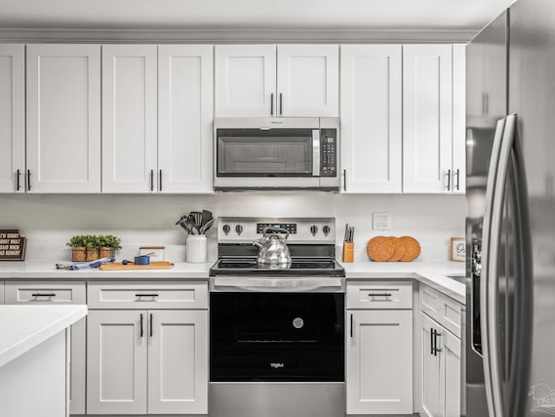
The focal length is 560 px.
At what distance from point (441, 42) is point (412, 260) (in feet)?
4.74

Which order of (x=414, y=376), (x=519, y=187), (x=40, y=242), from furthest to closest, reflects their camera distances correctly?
(x=40, y=242) → (x=414, y=376) → (x=519, y=187)

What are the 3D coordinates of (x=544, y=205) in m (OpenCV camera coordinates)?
(0.57, -0.01, 1.19)

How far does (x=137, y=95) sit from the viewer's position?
3.38m

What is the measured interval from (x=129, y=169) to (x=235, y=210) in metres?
0.75

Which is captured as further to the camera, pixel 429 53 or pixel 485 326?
pixel 429 53

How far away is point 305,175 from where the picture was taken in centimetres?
335

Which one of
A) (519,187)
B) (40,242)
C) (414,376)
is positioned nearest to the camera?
(519,187)

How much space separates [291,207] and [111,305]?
1.31 metres

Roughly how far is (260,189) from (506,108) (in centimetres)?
212

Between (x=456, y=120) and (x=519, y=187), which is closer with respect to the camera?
(x=519, y=187)

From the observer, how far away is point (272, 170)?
3.35 metres

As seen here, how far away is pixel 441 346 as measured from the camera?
2.65m

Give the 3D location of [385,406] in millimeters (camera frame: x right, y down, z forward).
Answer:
(609, 1115, 3138)

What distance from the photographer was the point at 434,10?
3308 mm

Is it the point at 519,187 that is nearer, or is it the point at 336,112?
the point at 519,187

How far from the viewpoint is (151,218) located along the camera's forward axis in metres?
3.72

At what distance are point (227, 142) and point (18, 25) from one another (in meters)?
1.59

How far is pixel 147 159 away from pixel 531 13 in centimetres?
252

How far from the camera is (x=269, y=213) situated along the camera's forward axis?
371 centimetres

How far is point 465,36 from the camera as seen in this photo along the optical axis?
3661 mm

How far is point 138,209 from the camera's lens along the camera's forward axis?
12.2 ft

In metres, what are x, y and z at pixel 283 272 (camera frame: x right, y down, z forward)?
(0.03, 0.35, 3.06)
